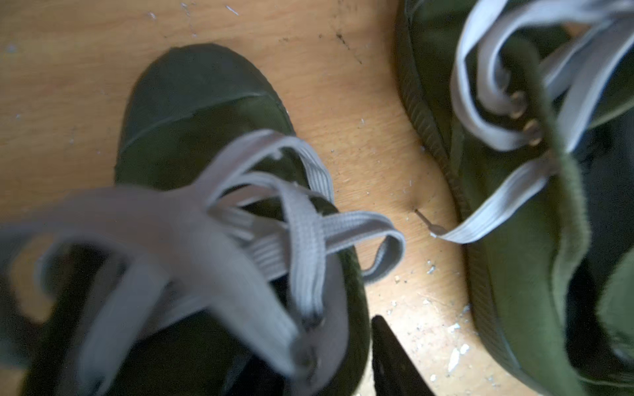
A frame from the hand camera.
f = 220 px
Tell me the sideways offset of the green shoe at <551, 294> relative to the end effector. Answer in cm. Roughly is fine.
11 right
